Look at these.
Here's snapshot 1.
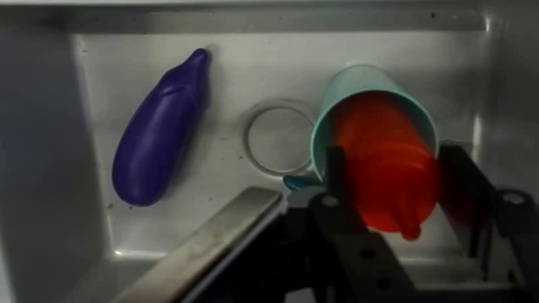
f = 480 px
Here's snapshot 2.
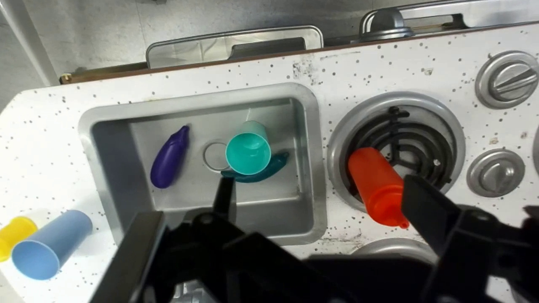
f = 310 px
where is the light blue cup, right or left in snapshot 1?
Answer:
right
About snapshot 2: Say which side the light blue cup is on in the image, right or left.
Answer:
left
